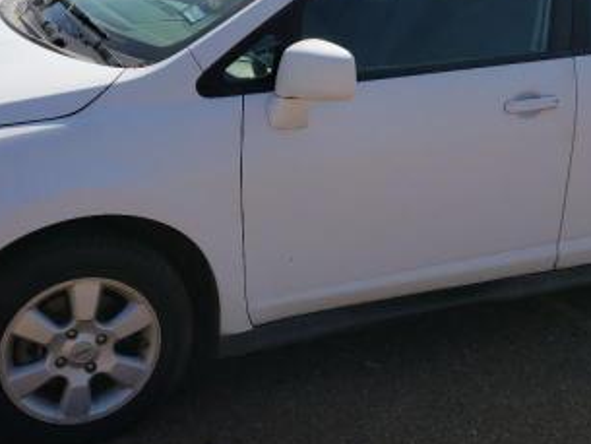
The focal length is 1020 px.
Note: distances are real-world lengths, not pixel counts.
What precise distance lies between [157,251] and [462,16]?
133 cm

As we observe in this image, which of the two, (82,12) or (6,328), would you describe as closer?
(6,328)

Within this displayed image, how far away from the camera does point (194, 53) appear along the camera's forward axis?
9.86 feet

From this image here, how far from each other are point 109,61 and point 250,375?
1.23m

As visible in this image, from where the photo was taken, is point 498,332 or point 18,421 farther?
point 498,332

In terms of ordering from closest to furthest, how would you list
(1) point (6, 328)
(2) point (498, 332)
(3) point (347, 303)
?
(1) point (6, 328) < (3) point (347, 303) < (2) point (498, 332)

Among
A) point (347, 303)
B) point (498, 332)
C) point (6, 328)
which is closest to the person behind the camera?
point (6, 328)

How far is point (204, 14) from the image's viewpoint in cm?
319

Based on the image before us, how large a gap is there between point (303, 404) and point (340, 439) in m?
0.23

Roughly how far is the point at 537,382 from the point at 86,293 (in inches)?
67.0

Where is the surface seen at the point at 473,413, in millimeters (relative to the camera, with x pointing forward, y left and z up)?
(3469, -596, -639)

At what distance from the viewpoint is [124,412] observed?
3123 mm

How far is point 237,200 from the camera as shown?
3.03 meters

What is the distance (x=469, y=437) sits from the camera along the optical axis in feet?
10.9

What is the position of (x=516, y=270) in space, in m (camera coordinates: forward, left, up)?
(3.68, -0.79, -0.17)

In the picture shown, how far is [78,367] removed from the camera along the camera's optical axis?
118 inches

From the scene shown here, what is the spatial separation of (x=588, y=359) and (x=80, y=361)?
6.43 feet

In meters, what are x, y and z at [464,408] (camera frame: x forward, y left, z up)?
(3.50, -0.57, -0.63)

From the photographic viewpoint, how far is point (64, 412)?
3046 mm

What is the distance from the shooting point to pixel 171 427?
128 inches

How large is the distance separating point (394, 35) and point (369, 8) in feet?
0.41

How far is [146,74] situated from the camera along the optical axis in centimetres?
296
